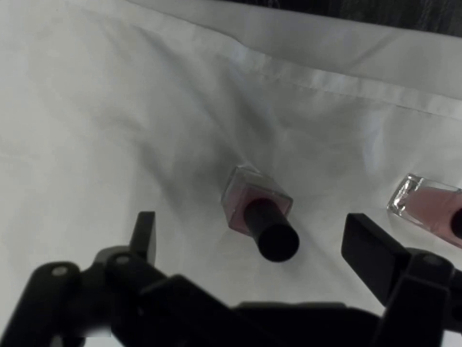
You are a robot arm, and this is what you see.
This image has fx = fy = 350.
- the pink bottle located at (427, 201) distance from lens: 20 centimetres
